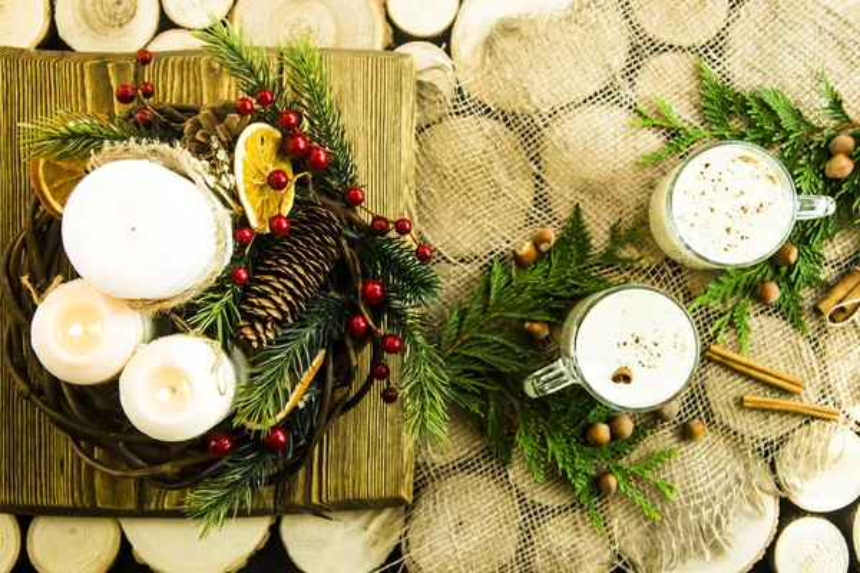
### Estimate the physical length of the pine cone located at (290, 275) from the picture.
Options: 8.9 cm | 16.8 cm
8.9 cm

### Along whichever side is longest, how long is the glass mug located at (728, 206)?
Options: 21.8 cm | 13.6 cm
13.6 cm

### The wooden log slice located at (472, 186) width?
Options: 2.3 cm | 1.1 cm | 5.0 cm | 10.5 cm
10.5 cm

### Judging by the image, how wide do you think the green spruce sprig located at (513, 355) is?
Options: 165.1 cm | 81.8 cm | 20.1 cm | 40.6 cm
20.1 cm

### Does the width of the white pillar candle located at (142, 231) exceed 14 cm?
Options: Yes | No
No

